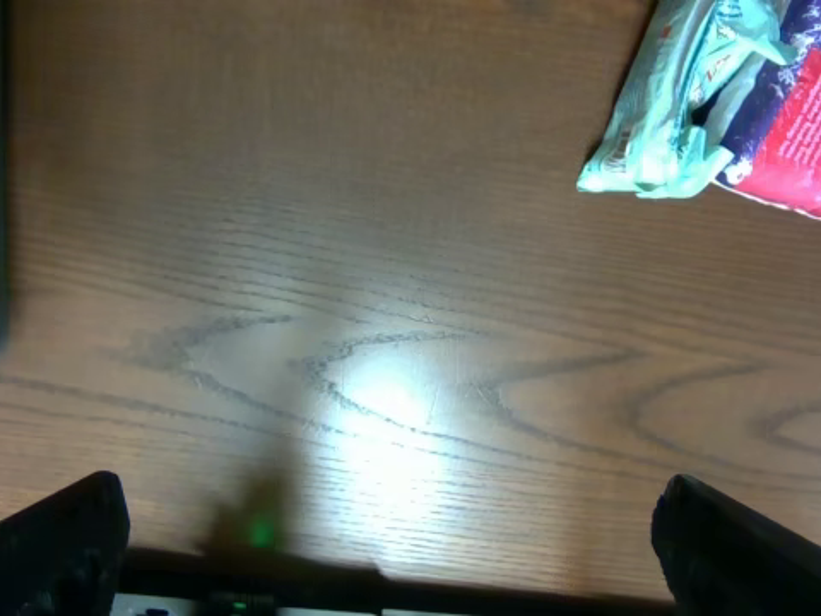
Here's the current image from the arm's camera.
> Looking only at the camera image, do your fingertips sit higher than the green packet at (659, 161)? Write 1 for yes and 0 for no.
0
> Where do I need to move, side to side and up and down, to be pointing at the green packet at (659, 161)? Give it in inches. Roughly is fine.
5 inches to the right and 1 inch up
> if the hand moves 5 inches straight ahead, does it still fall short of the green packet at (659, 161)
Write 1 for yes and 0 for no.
1
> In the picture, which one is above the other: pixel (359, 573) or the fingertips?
the fingertips
